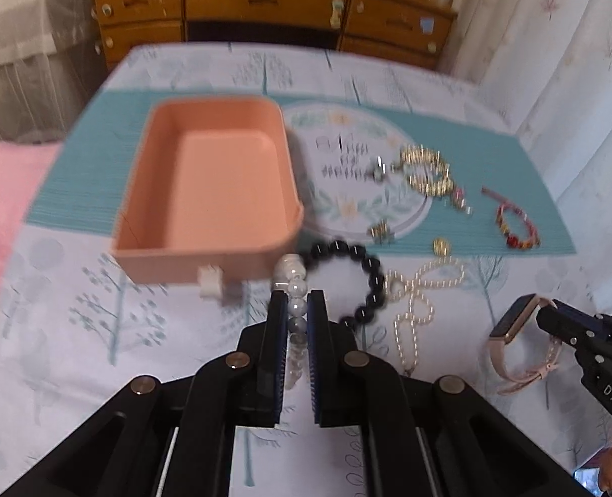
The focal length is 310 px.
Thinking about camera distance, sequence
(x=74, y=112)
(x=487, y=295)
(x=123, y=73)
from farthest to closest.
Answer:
(x=74, y=112)
(x=123, y=73)
(x=487, y=295)

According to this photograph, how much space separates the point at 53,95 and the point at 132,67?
32.28 inches

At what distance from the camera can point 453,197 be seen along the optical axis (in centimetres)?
31.0

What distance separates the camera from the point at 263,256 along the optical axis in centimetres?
20.4

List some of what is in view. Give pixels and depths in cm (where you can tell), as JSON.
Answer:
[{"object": "pink box", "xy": [206, 180], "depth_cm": 27.4}, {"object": "teal mat", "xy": [482, 135], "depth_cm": 39.7}, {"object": "clear bead bracelet", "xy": [294, 286]}]

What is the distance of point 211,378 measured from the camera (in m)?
0.067

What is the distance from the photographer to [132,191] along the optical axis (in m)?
0.208

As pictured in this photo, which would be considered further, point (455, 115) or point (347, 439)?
point (455, 115)

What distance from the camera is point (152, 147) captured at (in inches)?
9.91

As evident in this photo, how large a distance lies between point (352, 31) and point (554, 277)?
2.820 ft

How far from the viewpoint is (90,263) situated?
21.5 cm

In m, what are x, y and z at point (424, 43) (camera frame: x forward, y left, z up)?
(0.772, -0.387, 0.641)

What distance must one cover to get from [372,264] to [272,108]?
0.177 meters

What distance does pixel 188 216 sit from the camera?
9.93 inches

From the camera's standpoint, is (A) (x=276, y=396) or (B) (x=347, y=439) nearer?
(A) (x=276, y=396)

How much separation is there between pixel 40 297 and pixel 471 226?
0.422 m

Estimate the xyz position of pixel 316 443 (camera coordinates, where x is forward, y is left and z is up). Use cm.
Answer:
(18.0, -0.8, -13.3)

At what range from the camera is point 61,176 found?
0.250 meters
